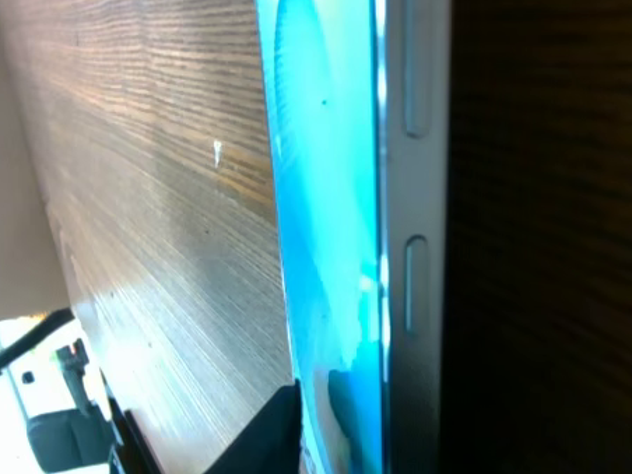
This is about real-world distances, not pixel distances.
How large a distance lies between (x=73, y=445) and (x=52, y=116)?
2699 millimetres

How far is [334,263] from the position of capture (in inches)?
2.95

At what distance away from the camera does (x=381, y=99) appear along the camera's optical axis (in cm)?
4.9

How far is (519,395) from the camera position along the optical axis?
72 mm

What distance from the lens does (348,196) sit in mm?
66

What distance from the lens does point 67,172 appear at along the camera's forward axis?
0.445 metres

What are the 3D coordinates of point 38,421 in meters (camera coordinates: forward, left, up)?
(2.457, 1.424, -0.954)

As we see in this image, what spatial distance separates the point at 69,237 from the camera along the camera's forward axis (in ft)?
1.912

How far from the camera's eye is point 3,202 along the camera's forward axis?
2.487 ft

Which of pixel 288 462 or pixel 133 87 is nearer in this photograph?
pixel 288 462

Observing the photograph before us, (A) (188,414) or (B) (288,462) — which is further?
(A) (188,414)

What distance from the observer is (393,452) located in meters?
0.061

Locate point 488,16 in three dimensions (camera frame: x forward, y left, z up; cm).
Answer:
(6.1, -2.4, 3.1)

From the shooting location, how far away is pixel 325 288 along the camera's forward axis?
0.264 ft

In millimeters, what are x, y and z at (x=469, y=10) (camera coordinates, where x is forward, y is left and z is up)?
(63, -22, 33)

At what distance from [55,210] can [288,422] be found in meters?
0.676

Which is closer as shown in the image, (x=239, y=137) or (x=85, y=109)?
(x=239, y=137)

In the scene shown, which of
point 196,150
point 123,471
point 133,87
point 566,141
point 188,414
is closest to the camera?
point 566,141

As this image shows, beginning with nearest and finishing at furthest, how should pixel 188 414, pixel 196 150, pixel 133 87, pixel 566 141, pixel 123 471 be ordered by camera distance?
pixel 566 141, pixel 196 150, pixel 133 87, pixel 188 414, pixel 123 471

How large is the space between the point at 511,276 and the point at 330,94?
0.039 m

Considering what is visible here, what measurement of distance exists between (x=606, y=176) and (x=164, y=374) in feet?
0.996

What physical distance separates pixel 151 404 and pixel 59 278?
22.38 inches

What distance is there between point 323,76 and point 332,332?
4.2 centimetres
